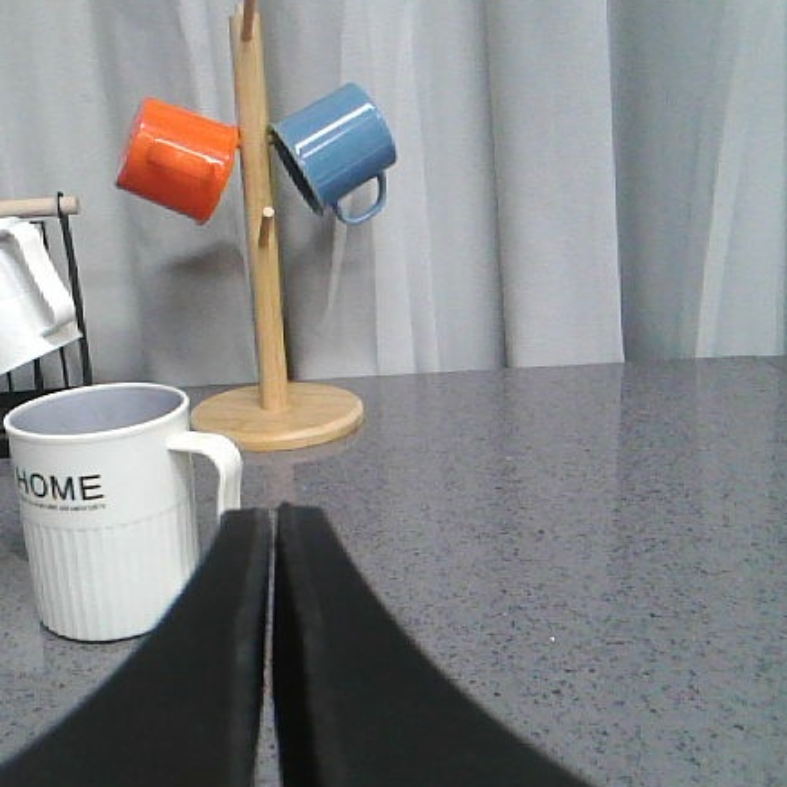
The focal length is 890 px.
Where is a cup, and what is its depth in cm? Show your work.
Location: (109, 508)
Opposite edges: (23, 527), (240, 489)
Apparent size = √((240 − 23)² + (527 − 489)²) = 220 px
Actual size ≈ 9.6 cm
Depth = focal length × actual size / apparent size = 890 × 9.6 / 220 = 38.8 cm
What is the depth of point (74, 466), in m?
0.370
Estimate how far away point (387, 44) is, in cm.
71.6
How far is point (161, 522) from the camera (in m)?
0.389
